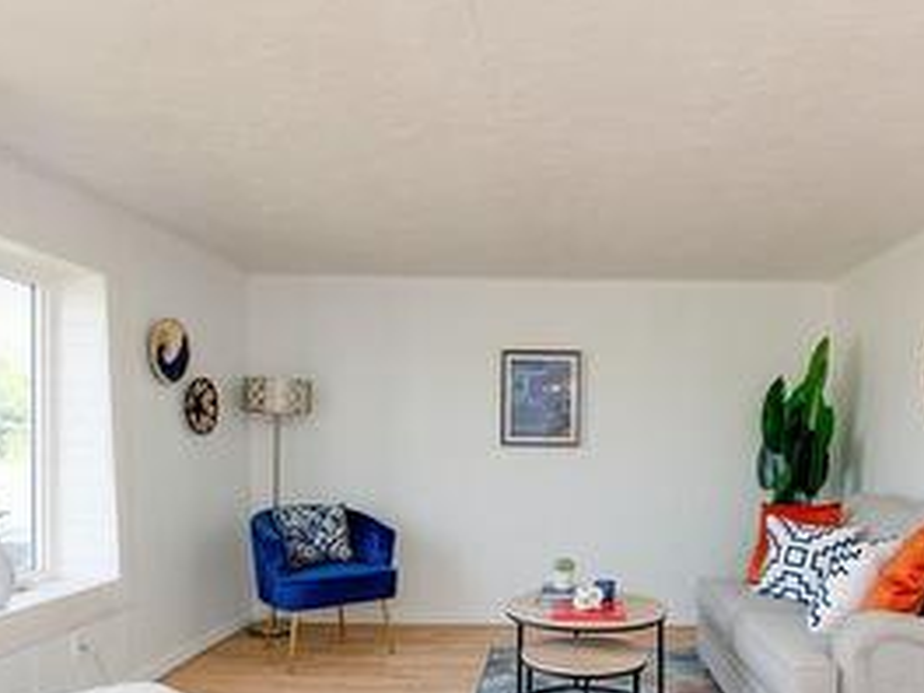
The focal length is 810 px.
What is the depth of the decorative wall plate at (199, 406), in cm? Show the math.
Opposite edges: (201, 375), (201, 436)
Actual span: about 33.2 cm
Span in the image = 436 - 375 = 61 px
Depth = focal length * actual span / span in the image = 810 * 33.2 / 61 = 440.9 cm
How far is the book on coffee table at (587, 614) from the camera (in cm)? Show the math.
Opposite edges: (548, 615), (626, 615)
Actual span: about 31.7 cm
Span in the image = 626 - 548 = 78 px
Depth = focal length * actual span / span in the image = 810 * 31.7 / 78 = 329.2 cm
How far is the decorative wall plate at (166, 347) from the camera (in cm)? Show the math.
Opposite edges: (168, 318), (168, 384)
Actual span: about 33.4 cm
Span in the image = 384 - 318 = 66 px
Depth = focal length * actual span / span in the image = 810 * 33.4 / 66 = 409.9 cm
